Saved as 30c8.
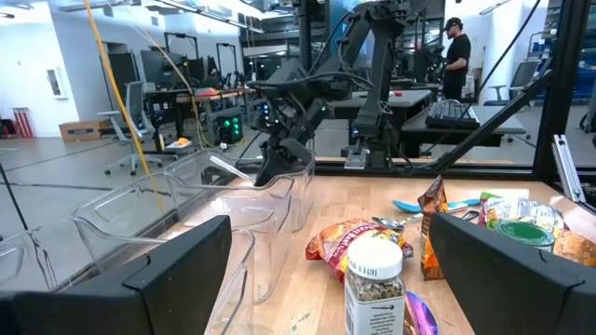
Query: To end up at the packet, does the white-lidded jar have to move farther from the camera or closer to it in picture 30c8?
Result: farther
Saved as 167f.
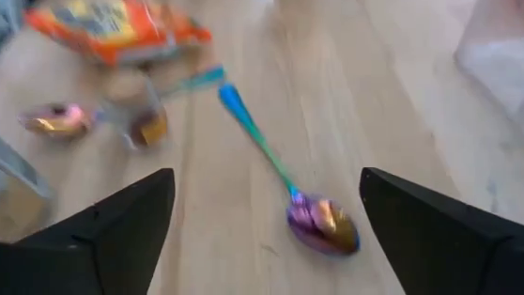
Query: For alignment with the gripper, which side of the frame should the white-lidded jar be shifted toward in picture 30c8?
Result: left
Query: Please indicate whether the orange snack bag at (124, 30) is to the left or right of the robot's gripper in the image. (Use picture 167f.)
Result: left
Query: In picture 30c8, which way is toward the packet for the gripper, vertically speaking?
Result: down
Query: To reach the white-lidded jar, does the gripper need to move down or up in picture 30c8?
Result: down
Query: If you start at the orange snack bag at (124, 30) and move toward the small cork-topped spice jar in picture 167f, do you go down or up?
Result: down
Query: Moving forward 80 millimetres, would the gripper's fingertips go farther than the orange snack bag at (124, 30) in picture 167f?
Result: no
